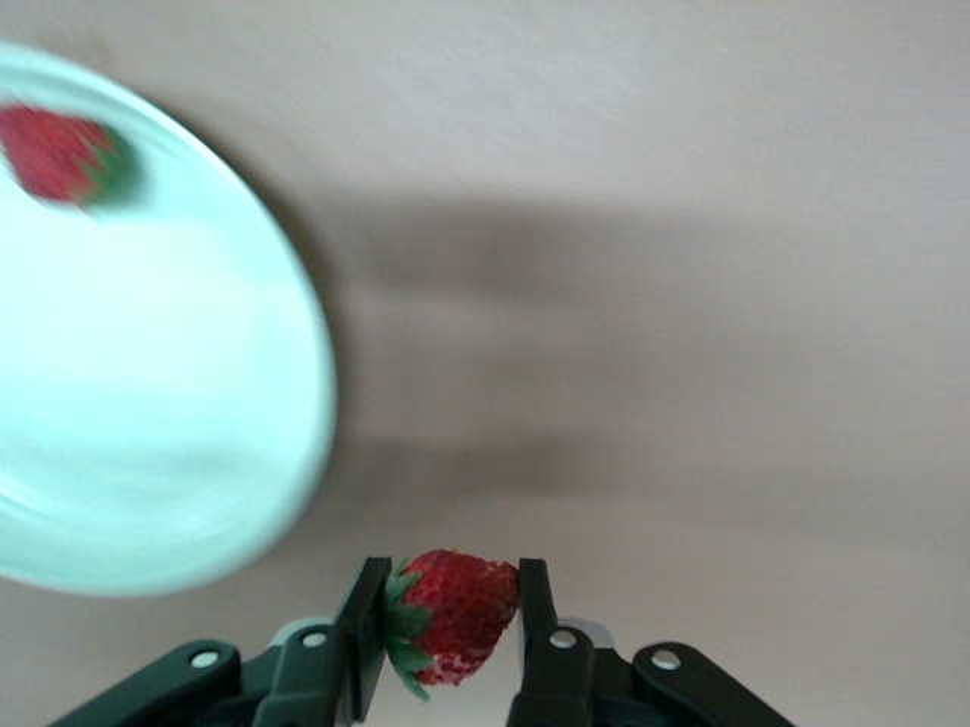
The straight-line distance between the strawberry at x=449, y=599 and the plate at x=170, y=386 is 16 centimetres.
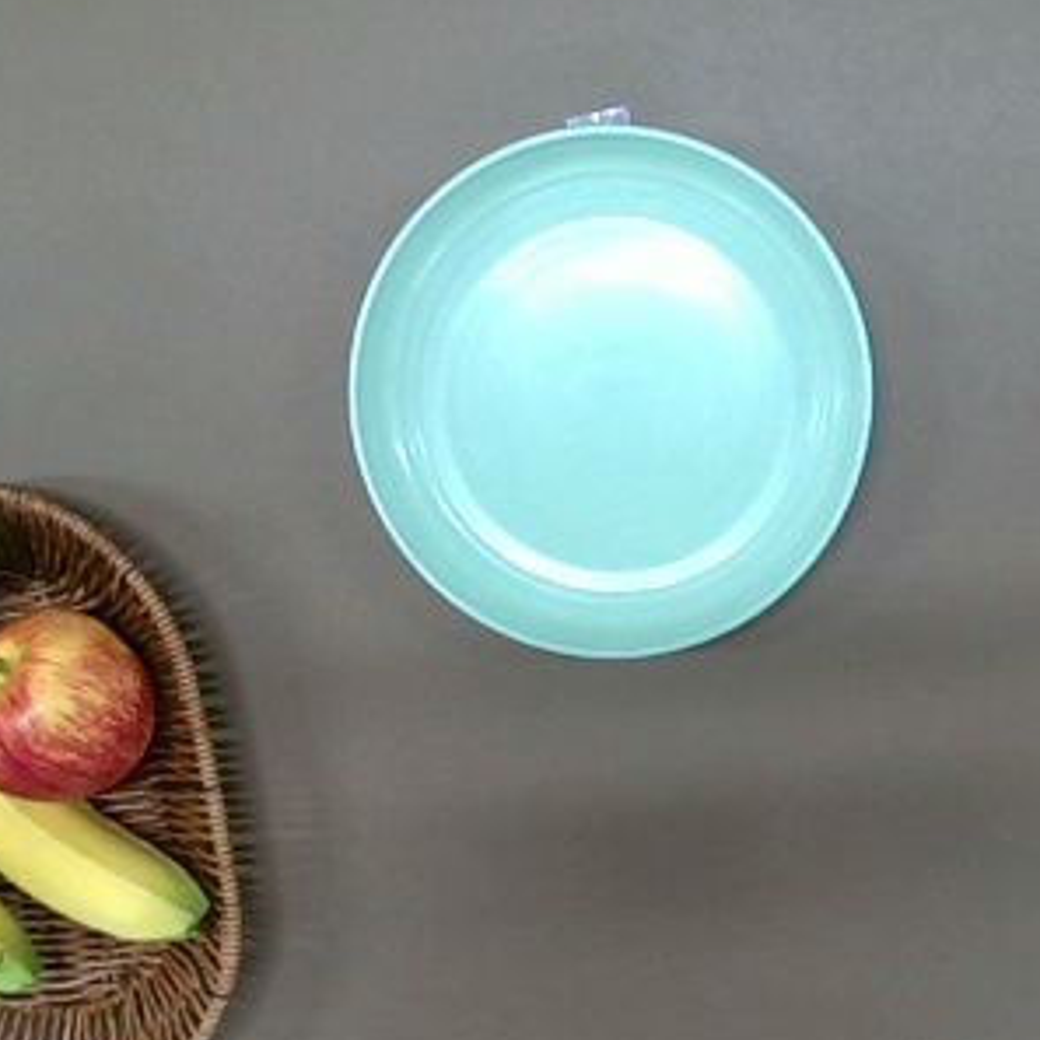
The straight-line distance between the apple at x=50, y=702 and the plate at x=611, y=358 is 25 centimetres.
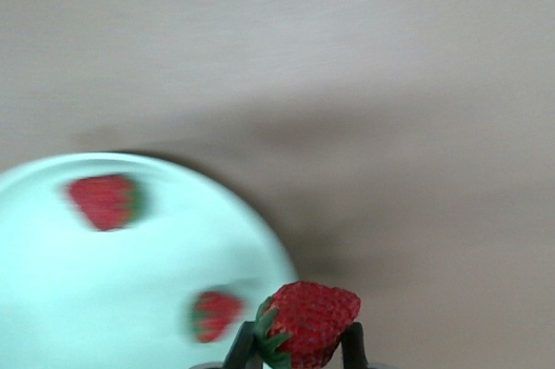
The straight-line distance between the strawberry at x=302, y=323 and the plate at x=88, y=305 is 18 centimetres.
